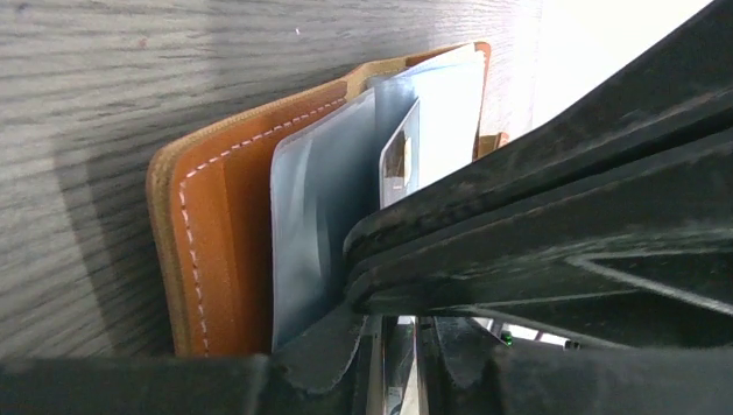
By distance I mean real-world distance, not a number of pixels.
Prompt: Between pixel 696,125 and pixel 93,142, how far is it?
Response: 83 millimeters.

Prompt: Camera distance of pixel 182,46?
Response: 78 millimeters.

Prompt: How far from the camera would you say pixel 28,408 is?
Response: 34 millimeters.

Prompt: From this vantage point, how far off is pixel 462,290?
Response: 85 millimeters.

